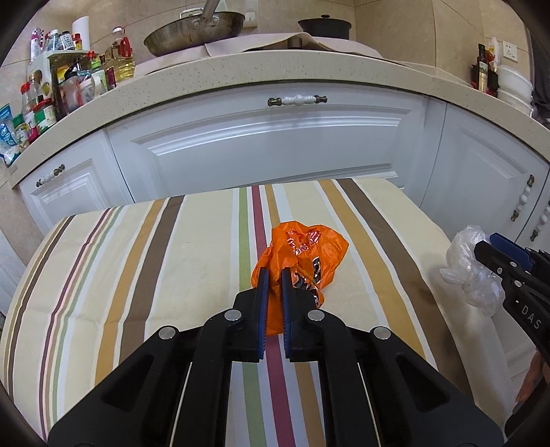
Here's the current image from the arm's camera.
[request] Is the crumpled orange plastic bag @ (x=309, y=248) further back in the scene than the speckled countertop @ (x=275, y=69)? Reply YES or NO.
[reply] NO
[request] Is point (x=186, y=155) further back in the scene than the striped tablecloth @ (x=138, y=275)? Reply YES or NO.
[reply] YES
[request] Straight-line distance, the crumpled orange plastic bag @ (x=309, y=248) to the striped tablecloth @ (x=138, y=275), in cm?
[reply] 20.5
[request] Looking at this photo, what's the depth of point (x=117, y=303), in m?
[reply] 0.178
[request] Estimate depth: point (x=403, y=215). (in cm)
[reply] 26.1
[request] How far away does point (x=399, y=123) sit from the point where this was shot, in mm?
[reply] 450
